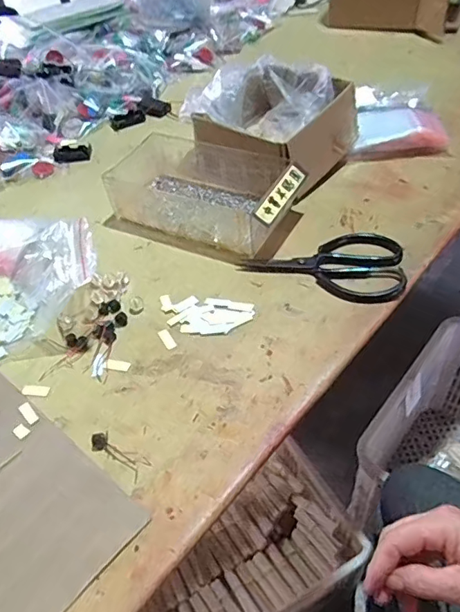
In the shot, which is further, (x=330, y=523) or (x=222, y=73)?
(x=330, y=523)

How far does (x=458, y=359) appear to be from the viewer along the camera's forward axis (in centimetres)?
114.1

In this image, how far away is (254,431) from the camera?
1.488 feet

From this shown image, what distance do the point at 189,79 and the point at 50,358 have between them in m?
0.72

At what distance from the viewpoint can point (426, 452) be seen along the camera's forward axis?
1.23m

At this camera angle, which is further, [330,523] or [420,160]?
[330,523]

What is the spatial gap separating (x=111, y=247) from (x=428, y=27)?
87.1 centimetres

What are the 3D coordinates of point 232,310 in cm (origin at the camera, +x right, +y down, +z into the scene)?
(0.3, 0.5, 56.2)

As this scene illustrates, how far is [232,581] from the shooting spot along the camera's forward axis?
2.970 feet

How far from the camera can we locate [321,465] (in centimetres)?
119.2

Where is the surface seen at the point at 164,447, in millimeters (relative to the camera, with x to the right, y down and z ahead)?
(-58, 127, 454)

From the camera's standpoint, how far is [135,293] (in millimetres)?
590

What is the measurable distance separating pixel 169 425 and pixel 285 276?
226 mm

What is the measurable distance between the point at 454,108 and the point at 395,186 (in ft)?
0.80

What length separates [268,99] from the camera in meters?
0.79

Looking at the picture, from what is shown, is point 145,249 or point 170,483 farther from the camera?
point 145,249

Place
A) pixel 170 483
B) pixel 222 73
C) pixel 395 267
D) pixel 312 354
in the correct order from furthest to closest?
pixel 222 73 → pixel 395 267 → pixel 312 354 → pixel 170 483

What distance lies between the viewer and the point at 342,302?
558 millimetres

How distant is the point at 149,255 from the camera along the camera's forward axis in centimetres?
64.6

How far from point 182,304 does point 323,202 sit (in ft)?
0.82

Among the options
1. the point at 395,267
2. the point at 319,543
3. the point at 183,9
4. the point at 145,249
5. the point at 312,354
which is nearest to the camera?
the point at 312,354

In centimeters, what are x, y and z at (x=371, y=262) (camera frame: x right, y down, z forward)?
(16.4, -5.0, 59.6)

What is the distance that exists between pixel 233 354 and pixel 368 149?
42.5 cm
